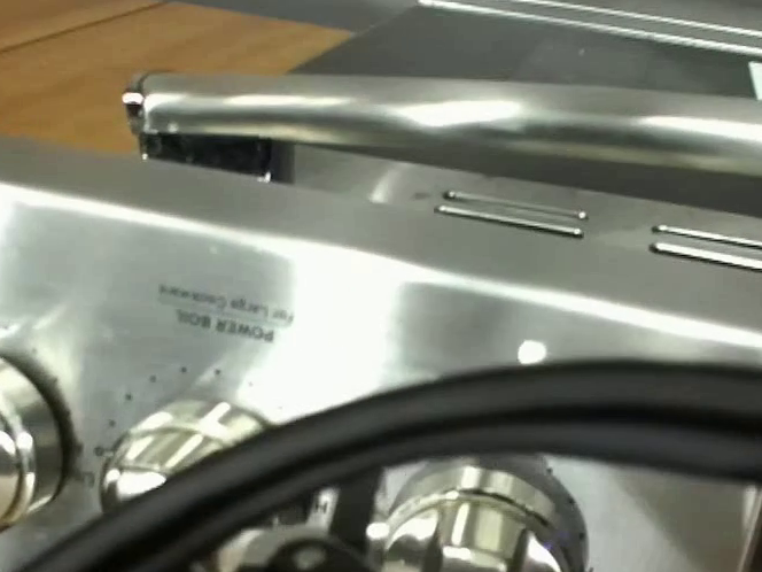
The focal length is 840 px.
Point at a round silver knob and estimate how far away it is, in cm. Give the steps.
Position in the image: (199, 425)
Endpoints: (101, 479), (234, 407)
Size in the image = √((234 − 101)² + (479 − 407)²) = 151 px
Actual size ≈ 3.5 cm
Distance from the camera = focal length × actual size ÷ size in the image = 840 × 3.5 ÷ 151 = 19.5 cm
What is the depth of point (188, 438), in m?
0.199
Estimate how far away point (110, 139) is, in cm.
60.8
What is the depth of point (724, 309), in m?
0.187
